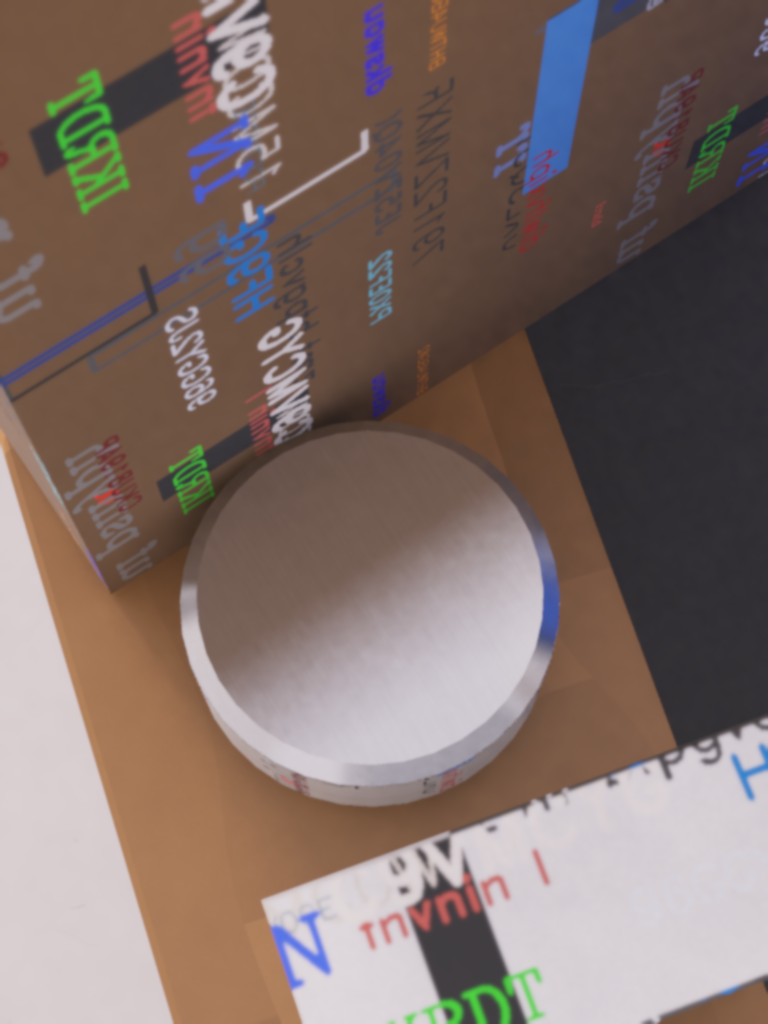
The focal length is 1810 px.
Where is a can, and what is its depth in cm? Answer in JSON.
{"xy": [370, 612], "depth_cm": 40.0}
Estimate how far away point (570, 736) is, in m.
0.43
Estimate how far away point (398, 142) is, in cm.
32.8
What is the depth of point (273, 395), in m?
0.39
